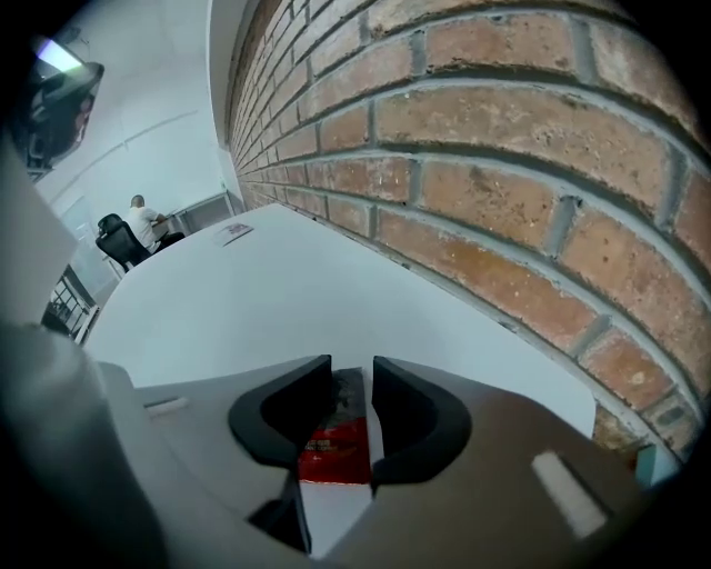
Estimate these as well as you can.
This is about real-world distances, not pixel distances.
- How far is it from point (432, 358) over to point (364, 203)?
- 18.2 cm.
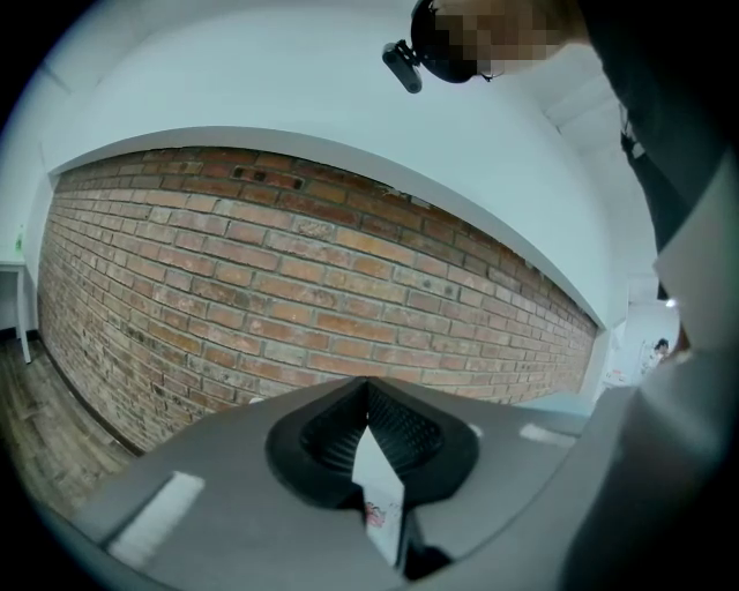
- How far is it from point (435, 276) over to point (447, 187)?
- 25.1 cm.
